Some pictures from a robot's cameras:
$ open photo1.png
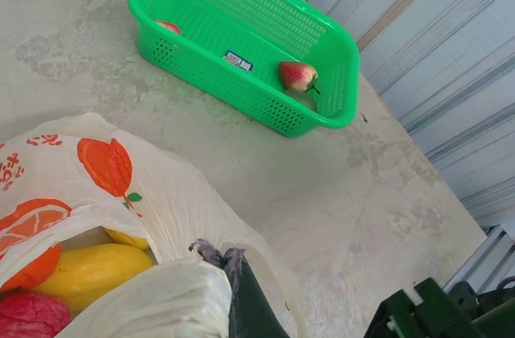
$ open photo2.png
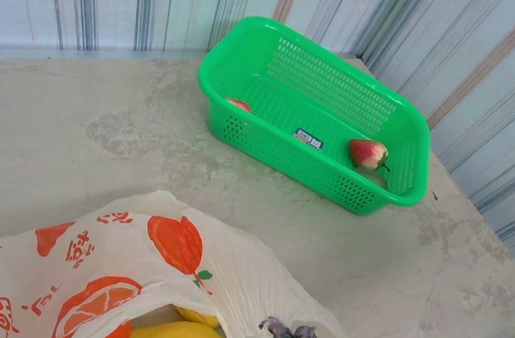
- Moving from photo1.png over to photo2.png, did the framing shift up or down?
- up
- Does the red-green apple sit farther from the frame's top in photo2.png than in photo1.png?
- yes
